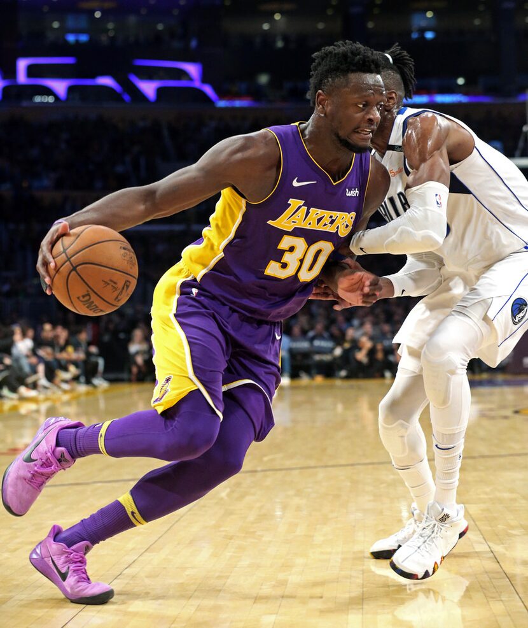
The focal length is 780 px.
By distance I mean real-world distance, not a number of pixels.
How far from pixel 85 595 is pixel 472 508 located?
7.66 ft

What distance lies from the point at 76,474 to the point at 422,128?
153 inches

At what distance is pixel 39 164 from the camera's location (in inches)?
885

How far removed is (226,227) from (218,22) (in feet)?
83.6

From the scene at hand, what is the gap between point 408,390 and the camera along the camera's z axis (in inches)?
136

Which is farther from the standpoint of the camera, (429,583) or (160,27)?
(160,27)

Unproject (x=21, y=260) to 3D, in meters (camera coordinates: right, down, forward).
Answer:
(-6.18, -1.37, 19.75)

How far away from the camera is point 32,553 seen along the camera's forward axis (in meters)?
2.91

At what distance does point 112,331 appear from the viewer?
17375 mm

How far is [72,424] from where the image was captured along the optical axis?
2.99 m

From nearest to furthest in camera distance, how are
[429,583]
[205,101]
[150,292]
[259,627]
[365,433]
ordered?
[259,627] → [429,583] → [365,433] → [150,292] → [205,101]

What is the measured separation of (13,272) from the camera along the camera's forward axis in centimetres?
1950

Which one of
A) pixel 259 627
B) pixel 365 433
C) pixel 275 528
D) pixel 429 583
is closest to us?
pixel 259 627

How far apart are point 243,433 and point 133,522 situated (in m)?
0.52

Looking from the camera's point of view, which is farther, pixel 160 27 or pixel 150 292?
pixel 160 27

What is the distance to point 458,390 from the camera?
10.2 ft

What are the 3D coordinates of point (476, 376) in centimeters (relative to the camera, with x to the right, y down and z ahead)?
(453, 132, 1655)

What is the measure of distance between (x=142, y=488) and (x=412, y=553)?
110 cm

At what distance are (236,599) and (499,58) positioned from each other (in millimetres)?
26104

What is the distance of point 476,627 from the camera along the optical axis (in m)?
2.48

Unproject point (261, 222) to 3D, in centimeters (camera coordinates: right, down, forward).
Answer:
(-1, -35, 296)

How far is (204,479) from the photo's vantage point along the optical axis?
2.87 metres

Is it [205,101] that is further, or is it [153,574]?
[205,101]
